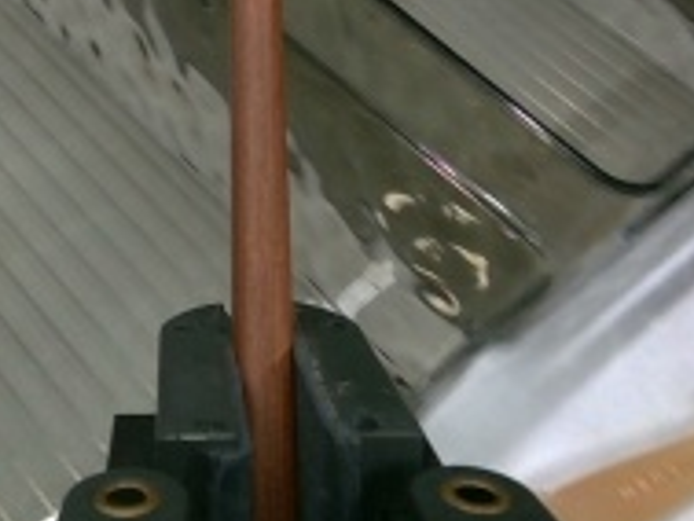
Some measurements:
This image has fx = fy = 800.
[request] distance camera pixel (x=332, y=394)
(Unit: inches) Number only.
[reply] 3.2
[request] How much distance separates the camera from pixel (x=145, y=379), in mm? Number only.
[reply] 215
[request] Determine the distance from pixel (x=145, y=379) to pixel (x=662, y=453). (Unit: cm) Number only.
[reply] 14.0
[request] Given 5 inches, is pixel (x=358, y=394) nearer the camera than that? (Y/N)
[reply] Y
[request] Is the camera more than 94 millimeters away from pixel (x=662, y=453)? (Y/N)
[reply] Y
